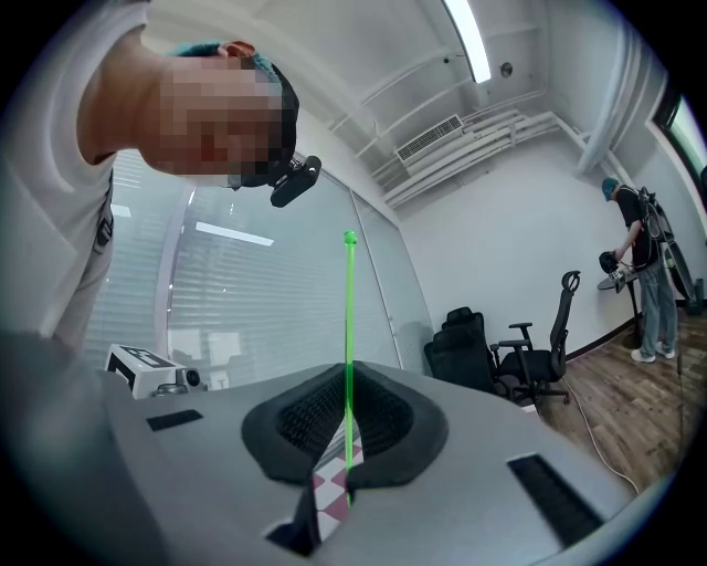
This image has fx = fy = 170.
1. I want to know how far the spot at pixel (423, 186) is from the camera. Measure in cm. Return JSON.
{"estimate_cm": 201.1}
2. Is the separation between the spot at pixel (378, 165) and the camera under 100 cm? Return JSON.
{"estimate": false}
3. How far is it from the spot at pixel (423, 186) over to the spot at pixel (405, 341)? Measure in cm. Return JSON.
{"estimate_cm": 200.0}
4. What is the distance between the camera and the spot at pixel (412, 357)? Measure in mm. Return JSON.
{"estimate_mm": 1155}
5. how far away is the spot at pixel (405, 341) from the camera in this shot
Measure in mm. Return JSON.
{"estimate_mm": 1172}
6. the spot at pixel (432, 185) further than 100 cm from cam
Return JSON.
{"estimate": true}
